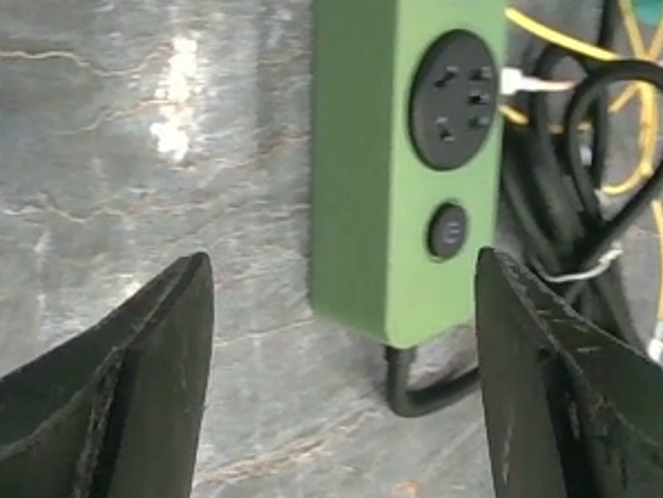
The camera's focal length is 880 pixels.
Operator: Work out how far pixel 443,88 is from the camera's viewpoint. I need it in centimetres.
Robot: 21.4 centimetres.
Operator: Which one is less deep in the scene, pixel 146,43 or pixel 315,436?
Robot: Pixel 146,43.
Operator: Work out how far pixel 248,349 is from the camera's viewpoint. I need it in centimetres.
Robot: 23.7 centimetres.
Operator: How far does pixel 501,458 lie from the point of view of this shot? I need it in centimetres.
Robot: 12.7 centimetres.
